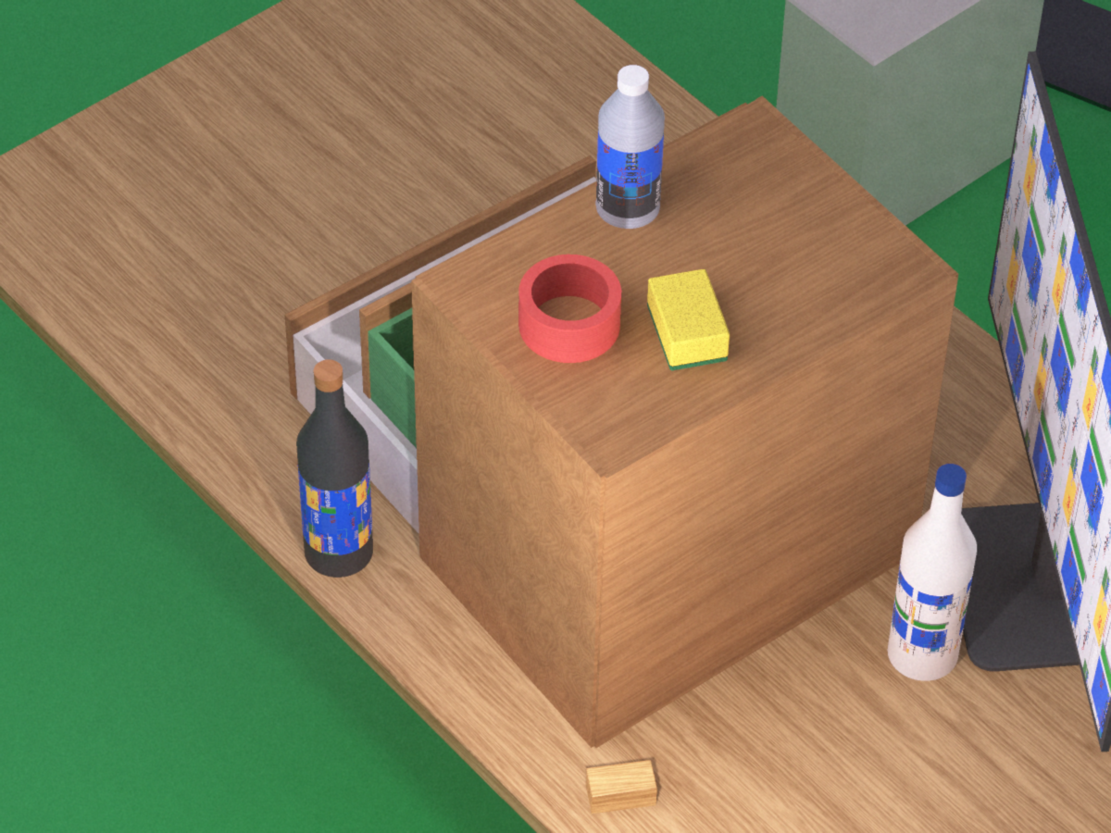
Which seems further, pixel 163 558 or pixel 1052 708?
pixel 163 558

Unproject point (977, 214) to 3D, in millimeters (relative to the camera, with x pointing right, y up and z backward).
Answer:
(649, 311, -5178)

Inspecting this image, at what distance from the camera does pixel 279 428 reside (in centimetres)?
380.9

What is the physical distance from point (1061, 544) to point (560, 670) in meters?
0.536

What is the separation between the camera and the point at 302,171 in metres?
4.072

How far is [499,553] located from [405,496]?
225 millimetres

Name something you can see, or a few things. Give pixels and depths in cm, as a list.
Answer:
- bottle [630, 153]: 331.8 cm

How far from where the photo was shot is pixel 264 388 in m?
3.848

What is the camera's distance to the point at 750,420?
3.289 m

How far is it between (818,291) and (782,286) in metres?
0.036

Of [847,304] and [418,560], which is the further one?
[418,560]

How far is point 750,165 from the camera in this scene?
136.26 inches

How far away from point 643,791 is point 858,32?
1.697 metres

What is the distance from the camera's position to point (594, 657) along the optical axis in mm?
3410

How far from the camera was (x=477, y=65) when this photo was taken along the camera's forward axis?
4.196 meters

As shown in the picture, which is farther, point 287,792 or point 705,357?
point 287,792

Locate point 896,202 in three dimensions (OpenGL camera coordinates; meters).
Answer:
(0.516, 0.324, -5.090)

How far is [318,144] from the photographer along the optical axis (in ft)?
13.459
